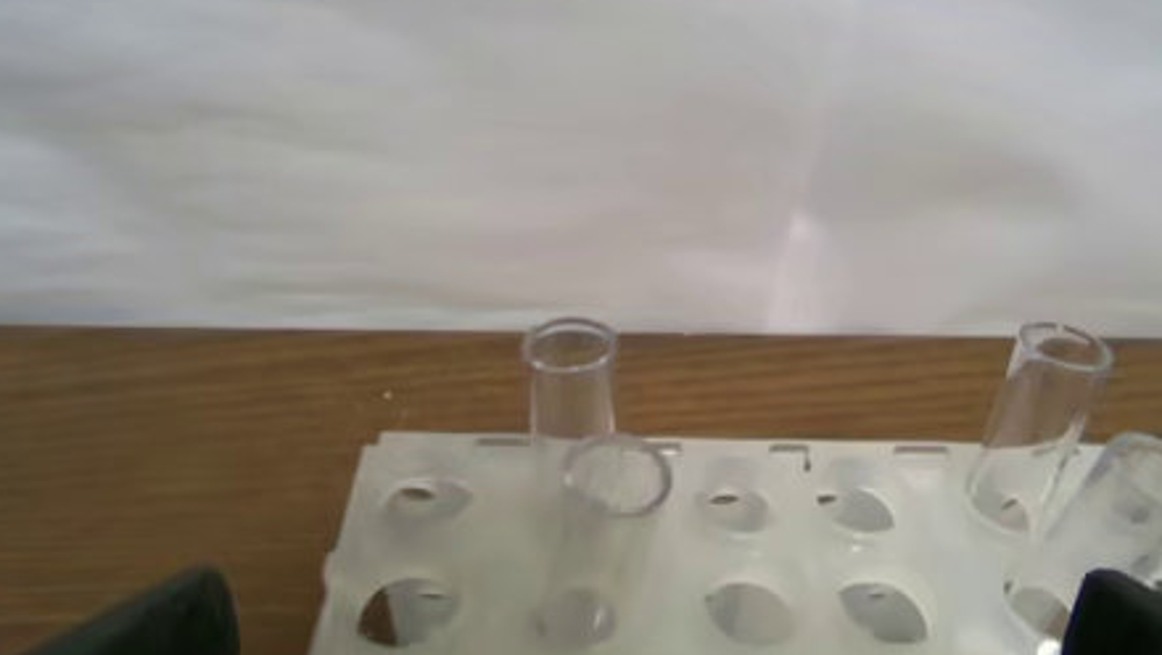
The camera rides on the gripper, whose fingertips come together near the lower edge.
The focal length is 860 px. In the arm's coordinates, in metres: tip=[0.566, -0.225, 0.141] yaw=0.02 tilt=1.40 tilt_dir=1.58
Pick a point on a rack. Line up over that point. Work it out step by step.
Rack: at (796, 611)
Going straight down, the gripper lands: below the picture
Gap right in the picture ≈ 0.031 m
Gap up in the picture ≈ 0.044 m
Picture right, in the arm's axes = (cos(yaw), sin(yaw)) = (cos(0.02), sin(0.02)) = (1.000, 0.020)
Picture up, in the arm's axes = (-sin(yaw), cos(yaw)) = (-0.020, 1.000)
Move = gap right × picture right + gap up × picture up = 0.031 × (1.000, 0.020) + 0.044 × (-0.020, 1.000) = (0.030, 0.045) m
Goal = tip + move = (0.566, -0.225) + (0.030, 0.045) = (0.596, -0.180) m
Distance to move = √(0.030² + 0.045²) = 0.054 m
Already lined up (within 0.02 m)? 0.054 ≥ 0.02, so no
